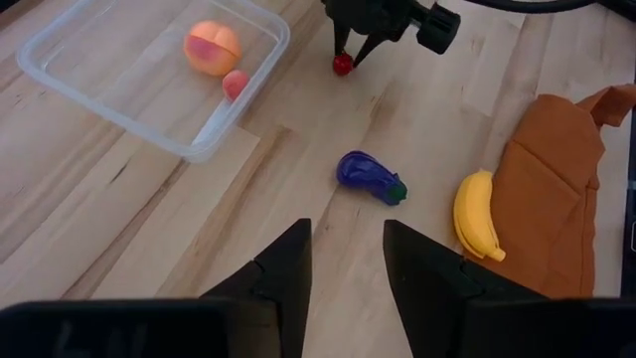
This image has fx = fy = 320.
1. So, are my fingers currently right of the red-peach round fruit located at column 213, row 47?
Yes
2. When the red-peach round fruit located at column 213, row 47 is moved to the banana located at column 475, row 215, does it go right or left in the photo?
Right
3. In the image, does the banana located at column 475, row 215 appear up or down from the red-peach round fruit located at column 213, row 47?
Down
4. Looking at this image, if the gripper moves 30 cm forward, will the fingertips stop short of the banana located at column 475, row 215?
No
